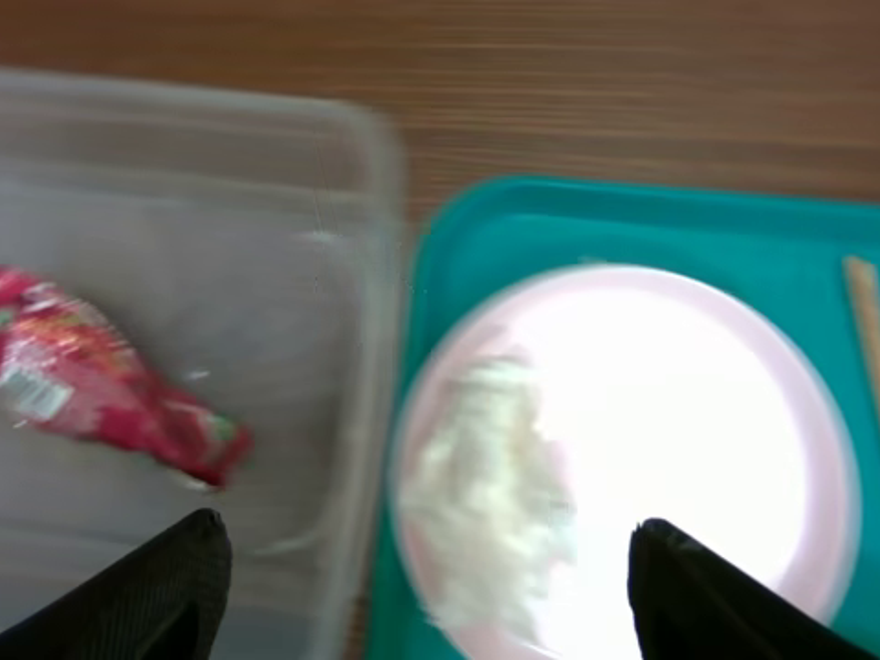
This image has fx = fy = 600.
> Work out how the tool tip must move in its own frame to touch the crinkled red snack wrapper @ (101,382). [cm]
Go 14 centimeters to the left, 6 centimeters down and 14 centimeters forward.
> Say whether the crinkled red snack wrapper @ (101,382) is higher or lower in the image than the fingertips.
In the image, the crinkled red snack wrapper @ (101,382) appears higher than the fingertips.
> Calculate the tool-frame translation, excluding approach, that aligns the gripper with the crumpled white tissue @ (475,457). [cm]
To line the gripper up with the crumpled white tissue @ (475,457) in its own frame, it should move 2 centimeters to the right and 9 centimeters down.
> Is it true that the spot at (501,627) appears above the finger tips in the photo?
No.
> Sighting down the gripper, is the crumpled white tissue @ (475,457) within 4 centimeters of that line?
No
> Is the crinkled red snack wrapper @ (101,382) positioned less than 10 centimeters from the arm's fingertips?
No
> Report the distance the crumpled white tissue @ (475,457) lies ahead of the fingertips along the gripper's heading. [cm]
About 14 centimeters along the axis.
